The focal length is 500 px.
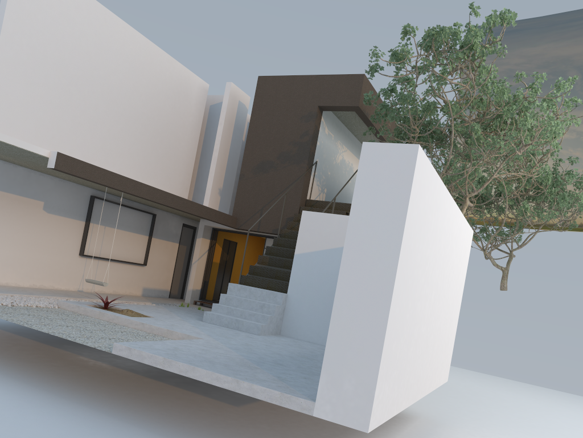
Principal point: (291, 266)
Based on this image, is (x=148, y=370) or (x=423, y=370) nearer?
(x=423, y=370)

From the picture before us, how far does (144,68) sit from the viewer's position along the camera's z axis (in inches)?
447

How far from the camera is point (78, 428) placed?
4.72 m

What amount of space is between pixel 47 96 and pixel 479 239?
13518mm

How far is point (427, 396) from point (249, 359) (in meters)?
5.39

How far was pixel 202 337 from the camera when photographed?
6.77 m

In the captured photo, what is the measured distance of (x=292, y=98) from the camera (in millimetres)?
11782

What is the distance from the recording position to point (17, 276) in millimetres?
9375

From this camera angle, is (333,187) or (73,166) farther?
(333,187)

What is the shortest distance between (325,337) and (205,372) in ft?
13.3

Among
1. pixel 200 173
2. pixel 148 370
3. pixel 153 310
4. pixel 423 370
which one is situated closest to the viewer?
pixel 423 370

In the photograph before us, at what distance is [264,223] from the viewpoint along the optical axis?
11752 mm

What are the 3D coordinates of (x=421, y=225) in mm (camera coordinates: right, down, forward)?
(1177, -372, 4566)

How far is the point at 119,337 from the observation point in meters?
6.24

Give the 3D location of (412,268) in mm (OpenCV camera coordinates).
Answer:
(1089, 16, 4523)

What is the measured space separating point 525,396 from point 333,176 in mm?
7214

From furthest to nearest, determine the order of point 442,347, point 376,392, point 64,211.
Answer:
point 64,211
point 442,347
point 376,392

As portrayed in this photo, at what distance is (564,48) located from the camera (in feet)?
65.9

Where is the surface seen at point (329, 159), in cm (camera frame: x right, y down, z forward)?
(96, -265, 1253)

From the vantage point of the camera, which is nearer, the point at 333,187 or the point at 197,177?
the point at 333,187

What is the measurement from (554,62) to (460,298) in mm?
17236

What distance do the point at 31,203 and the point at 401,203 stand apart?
25.8 ft

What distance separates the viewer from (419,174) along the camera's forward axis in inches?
166
